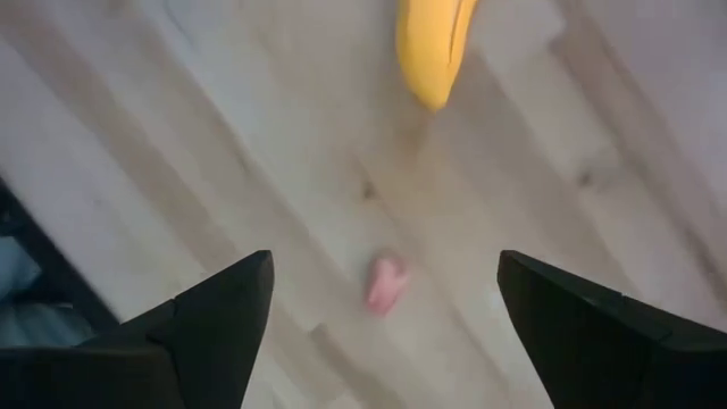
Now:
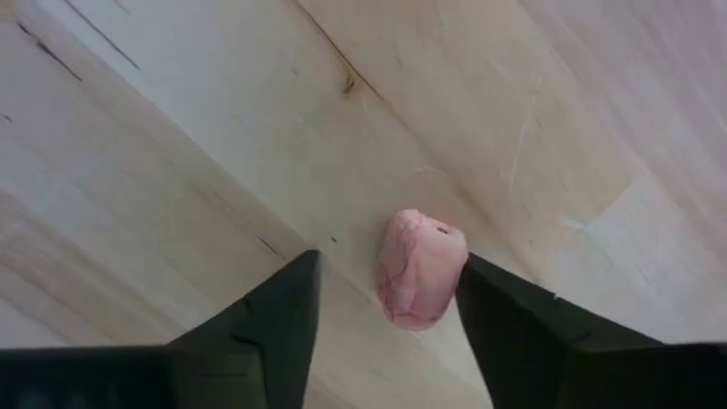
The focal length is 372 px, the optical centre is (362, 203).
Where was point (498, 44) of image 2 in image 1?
[443, 187]
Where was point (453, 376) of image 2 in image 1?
[398, 348]
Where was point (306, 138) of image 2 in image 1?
[343, 214]
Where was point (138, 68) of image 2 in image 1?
[276, 172]
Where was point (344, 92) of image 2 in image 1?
[365, 197]
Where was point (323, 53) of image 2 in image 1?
[358, 179]
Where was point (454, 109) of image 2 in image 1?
[417, 214]
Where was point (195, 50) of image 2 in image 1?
[302, 168]
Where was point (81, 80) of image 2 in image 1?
[251, 173]
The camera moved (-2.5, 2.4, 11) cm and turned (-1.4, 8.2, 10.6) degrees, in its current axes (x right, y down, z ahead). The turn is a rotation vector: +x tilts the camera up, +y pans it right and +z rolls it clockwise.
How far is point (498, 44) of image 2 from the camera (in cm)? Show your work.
In image 1: (443, 187)
Lens distortion: small
Corrected for the turn = (443, 187) rotated by (1.4, -8.2, -10.6) degrees = (384, 169)
Shift in y = 169 − 44 = 125 px
Pixels from centre = 169 − 203 = -34 px
Depth = (focal length × move down − pixels from centre × move ahead) / shift = (372 × 2.4 − (-34) × 11) / 125 = (892.8 − (-374)) / 125 = 1266.8 / 125 = 10.1 cm
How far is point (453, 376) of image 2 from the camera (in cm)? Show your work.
In image 1: (398, 348)
Lens distortion: small
Corrected for the turn = (398, 348) rotated by (1.4, -8.2, -10.6) degrees = (370, 332)
Shift in x = 370 − 453 = -83 px
Pixels from centre = 370 − 362 = 8 px
Depth = (focal length × move right − pixels from centre × move ahead) / shift = (372 × (-2.5) − 8 × 11) / (-83) = (-930 − 88) / (-83) = -1018 / (-83) = 12.3 cm
